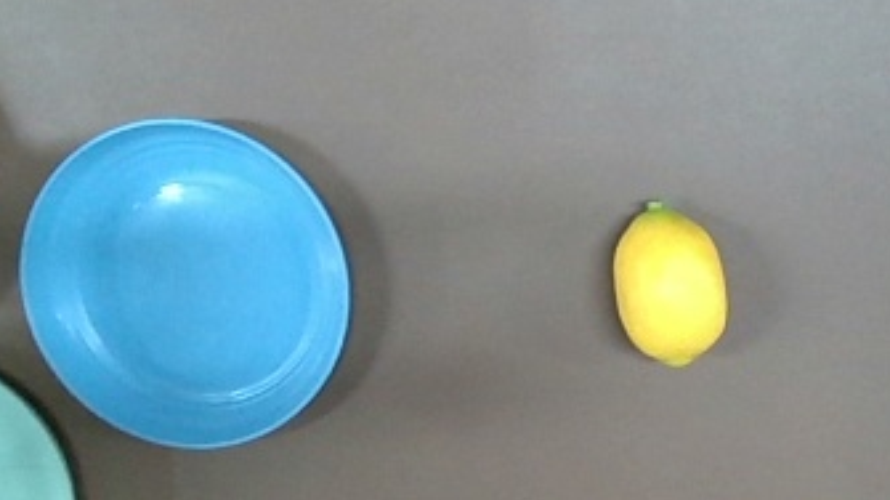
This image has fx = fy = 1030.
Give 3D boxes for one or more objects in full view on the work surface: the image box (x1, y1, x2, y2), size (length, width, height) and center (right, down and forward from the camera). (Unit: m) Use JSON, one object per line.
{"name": "blue plate", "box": [21, 120, 351, 449], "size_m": [0.193, 0.189, 0.026], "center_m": [-0.151, 0.022, 0.644]}

